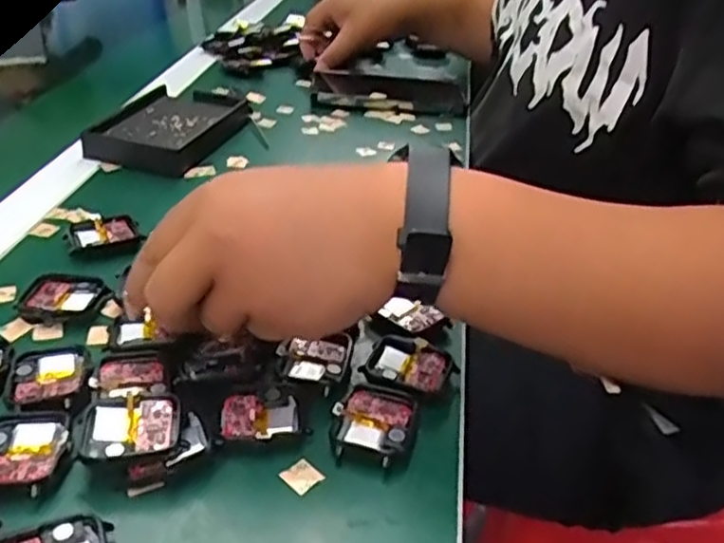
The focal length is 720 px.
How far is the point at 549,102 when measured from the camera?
0.506m

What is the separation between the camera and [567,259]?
0.339 m

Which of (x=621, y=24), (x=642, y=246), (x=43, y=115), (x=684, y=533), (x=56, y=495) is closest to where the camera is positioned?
(x=56, y=495)

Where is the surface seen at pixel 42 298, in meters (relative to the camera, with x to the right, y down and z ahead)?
(-0.184, 0.016, 0.413)

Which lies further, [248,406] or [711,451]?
[711,451]

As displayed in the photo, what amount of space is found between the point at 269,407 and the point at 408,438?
0.069m

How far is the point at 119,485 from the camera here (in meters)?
0.311

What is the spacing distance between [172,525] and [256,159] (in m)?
0.378

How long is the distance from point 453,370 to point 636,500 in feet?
1.070

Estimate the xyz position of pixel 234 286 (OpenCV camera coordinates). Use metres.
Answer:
(-0.057, 0.007, 0.322)

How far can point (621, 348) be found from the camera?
0.348 metres

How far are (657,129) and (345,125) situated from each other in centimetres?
34.7

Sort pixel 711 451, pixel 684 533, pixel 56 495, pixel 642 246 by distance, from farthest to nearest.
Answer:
pixel 684 533 → pixel 711 451 → pixel 642 246 → pixel 56 495

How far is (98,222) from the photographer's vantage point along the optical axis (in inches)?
19.09

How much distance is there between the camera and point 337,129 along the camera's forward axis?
26.78 inches

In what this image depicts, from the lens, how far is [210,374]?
36.0cm

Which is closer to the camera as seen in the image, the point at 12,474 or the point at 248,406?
the point at 12,474

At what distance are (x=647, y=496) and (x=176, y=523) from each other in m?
0.452

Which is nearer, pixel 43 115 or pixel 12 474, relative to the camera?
pixel 12 474

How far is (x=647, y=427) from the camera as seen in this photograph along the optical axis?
1.860 feet

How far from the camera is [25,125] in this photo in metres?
1.811

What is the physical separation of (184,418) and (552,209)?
19.9 cm

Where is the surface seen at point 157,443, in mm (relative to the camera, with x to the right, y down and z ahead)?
(-90, 75, 314)
